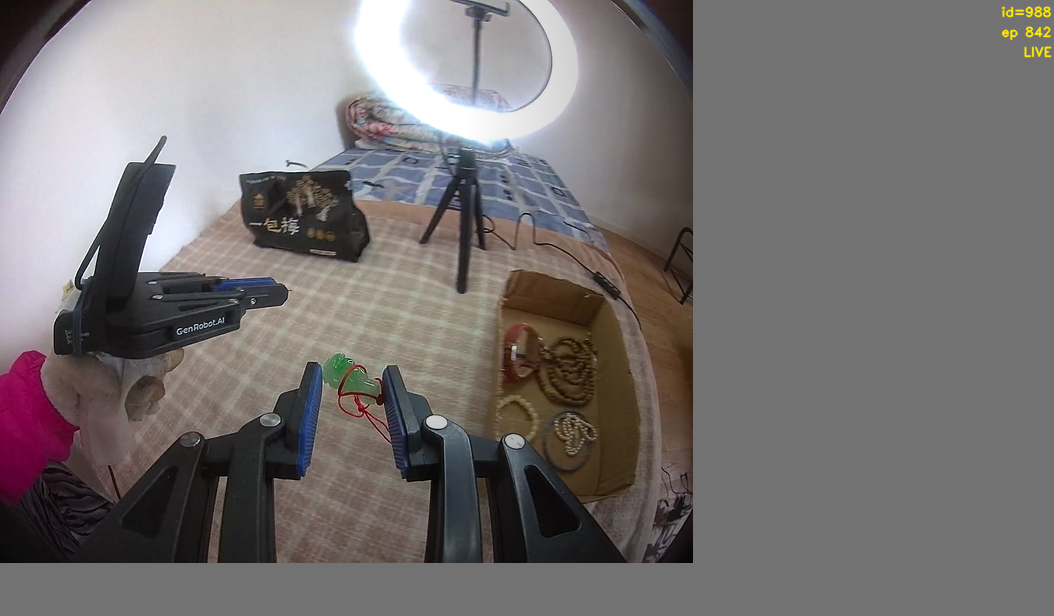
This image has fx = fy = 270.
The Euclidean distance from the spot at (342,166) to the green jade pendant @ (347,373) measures 940 mm.
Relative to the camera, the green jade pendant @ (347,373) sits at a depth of 128 mm.
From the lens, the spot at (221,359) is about 315 mm away.
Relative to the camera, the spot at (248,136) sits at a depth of 619 mm.
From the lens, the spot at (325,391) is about 271 mm away.
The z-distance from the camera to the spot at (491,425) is 179 mm.
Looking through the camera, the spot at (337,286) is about 391 mm away.
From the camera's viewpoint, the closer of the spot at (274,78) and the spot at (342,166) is the spot at (274,78).
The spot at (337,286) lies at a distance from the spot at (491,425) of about 280 mm.
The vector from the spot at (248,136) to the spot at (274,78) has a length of 238 mm.
